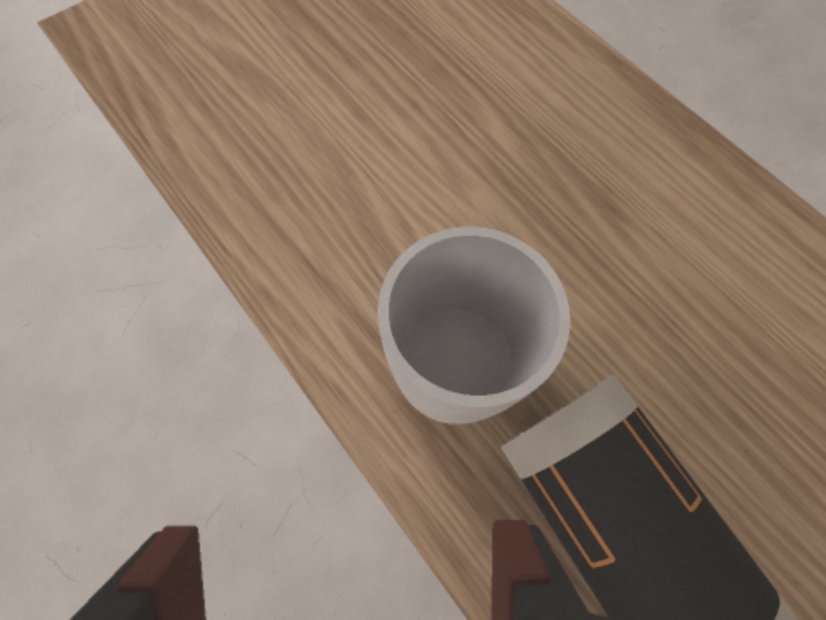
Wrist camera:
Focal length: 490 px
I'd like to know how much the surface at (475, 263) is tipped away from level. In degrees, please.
about 88°

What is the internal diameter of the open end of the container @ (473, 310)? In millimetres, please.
about 63 mm

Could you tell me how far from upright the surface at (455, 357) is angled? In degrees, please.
about 90°

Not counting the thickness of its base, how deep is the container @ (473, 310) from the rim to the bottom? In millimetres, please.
about 69 mm

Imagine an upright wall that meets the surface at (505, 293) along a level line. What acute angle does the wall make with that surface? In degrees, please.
about 3°

